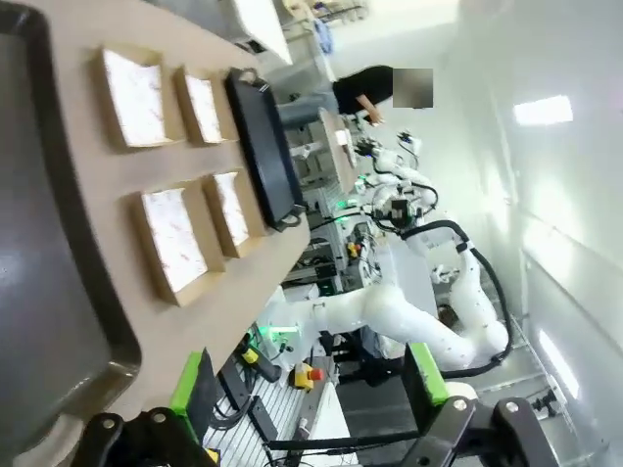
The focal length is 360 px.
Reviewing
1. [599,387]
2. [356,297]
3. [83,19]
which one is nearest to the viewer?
[83,19]

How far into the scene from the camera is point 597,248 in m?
2.271

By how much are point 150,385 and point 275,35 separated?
1486 mm

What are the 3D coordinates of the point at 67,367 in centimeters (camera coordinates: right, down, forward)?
(-21.3, 11.6, 24.1)

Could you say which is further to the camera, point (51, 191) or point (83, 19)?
point (83, 19)

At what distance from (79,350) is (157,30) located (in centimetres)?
50.0

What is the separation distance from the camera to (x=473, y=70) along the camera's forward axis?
3.857 metres

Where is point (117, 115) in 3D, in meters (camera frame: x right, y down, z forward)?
(-0.224, -0.138, 0.353)

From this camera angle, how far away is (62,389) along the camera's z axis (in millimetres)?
229

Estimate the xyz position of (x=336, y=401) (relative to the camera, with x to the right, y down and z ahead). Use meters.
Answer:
(0.098, 0.655, 1.274)

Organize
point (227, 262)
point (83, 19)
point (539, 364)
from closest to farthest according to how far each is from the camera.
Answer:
point (83, 19), point (227, 262), point (539, 364)

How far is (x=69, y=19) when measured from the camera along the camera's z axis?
0.297m

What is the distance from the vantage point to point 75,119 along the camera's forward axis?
0.309m

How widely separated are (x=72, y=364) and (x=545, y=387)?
4.331 metres

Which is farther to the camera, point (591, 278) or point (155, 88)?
point (591, 278)

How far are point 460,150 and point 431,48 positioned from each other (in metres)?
1.448

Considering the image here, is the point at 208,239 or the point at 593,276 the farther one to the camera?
the point at 593,276

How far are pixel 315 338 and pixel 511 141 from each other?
358.2 cm

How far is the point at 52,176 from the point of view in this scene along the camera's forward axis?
26.5 cm

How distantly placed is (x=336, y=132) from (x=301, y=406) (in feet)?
6.931

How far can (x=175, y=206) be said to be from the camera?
1.539ft

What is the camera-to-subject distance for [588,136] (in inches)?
83.86

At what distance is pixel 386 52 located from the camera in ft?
14.003
